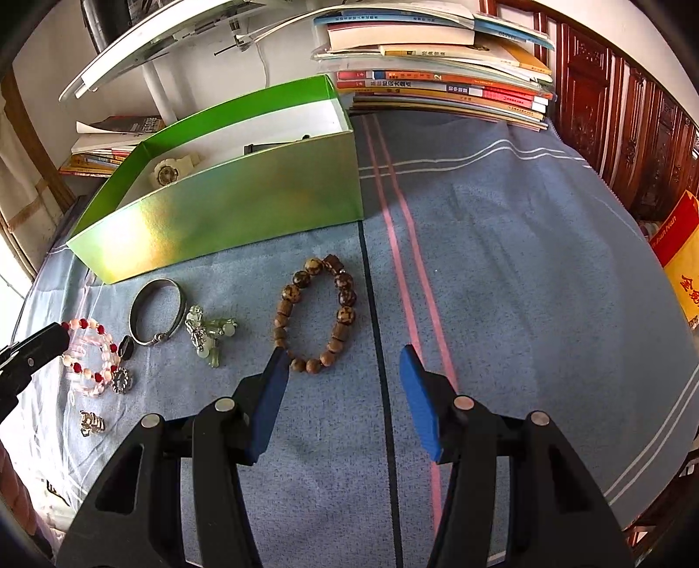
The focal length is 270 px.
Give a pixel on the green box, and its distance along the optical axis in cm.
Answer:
(227, 210), 16.7 cm

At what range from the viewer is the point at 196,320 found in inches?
6.02

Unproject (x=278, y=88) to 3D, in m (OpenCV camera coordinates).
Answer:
(-0.085, -0.237, 0.255)

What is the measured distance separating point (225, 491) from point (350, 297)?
0.409 feet

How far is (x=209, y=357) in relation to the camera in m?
0.149

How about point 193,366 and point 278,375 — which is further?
point 193,366

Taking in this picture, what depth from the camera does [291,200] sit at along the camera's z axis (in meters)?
0.172

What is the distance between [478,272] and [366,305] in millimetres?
76

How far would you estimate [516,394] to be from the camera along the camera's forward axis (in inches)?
4.53

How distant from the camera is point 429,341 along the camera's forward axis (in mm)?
141

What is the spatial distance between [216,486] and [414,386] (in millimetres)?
73

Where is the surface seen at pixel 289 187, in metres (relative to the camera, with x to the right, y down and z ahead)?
(-0.038, -0.062, 0.163)

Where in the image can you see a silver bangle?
(157, 313)

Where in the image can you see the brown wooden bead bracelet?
(316, 313)

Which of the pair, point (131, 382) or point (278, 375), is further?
point (131, 382)

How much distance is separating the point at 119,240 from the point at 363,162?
23.4cm

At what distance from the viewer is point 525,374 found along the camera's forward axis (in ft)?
0.393

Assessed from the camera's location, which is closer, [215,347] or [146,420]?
[146,420]

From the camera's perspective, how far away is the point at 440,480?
3.88 inches

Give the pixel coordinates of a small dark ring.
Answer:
(127,347)

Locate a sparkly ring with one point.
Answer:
(120, 380)

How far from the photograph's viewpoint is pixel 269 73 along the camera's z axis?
413mm

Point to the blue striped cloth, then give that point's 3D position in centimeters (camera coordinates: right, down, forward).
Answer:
[502, 271], at (10.2, -0.8, 15.9)
